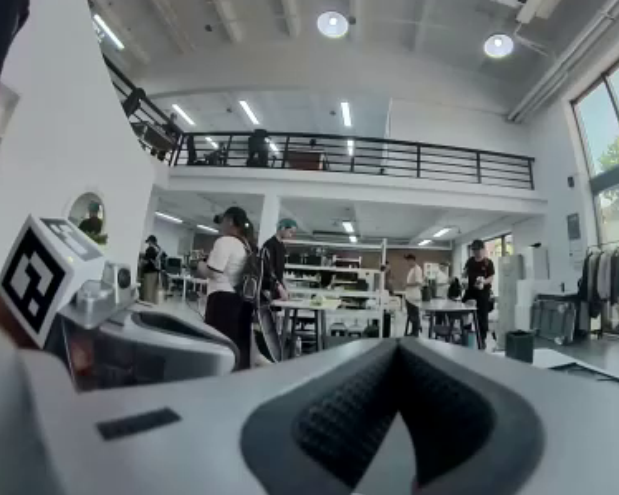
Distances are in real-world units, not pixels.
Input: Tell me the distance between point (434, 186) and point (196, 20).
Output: 6.77 meters
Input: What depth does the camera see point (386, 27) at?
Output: 4.03 meters
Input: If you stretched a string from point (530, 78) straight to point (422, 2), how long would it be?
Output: 3.03 meters
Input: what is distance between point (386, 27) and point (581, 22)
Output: 3.99 meters
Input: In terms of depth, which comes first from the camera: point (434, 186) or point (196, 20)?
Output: Point (434, 186)
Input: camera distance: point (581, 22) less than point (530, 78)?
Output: Yep
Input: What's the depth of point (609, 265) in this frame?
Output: 1.77 meters
